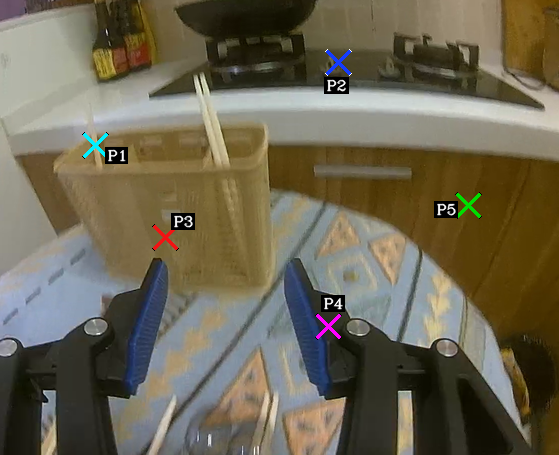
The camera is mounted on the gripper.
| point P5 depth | 45 cm |
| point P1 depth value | 26 cm |
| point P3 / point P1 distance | 12 cm |
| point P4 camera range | 9 cm |
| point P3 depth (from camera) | 25 cm |
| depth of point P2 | 57 cm |
